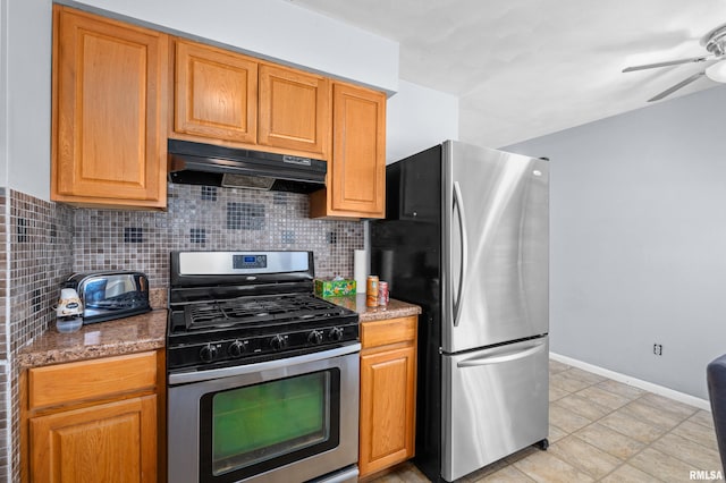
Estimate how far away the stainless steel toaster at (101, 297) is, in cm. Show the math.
Endpoints: (61, 286), (148, 278)
Real span: about 39.0 cm
Span in the image = sqrt((148 - 61)^2 + (286 - 278)^2) = 87 px
Focal length: about 330 px
Distance = focal length * real span / span in the image = 330 * 39.0 / 87 = 147.9 cm
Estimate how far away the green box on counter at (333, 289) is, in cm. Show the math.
Endpoints: (315, 288), (356, 287)
Real span: about 26.5 cm
Span in the image = sqrt((356 - 315)^2 + (288 - 287)^2) = 41 px
Distance = focal length * real span / span in the image = 330 * 26.5 / 41 = 213.3 cm
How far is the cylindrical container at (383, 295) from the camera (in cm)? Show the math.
Endpoints: (383, 281), (383, 306)
Real span: about 15.4 cm
Span in the image = 306 - 281 = 25 px
Distance = focal length * real span / span in the image = 330 * 15.4 / 25 = 203.3 cm
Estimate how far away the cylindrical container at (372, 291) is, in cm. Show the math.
Endpoints: (373, 275), (372, 307)
Real span: about 19.4 cm
Span in the image = sqrt((373 - 372)^2 + (307 - 275)^2) = 32 px
Distance = focal length * real span / span in the image = 330 * 19.4 / 32 = 200.1 cm
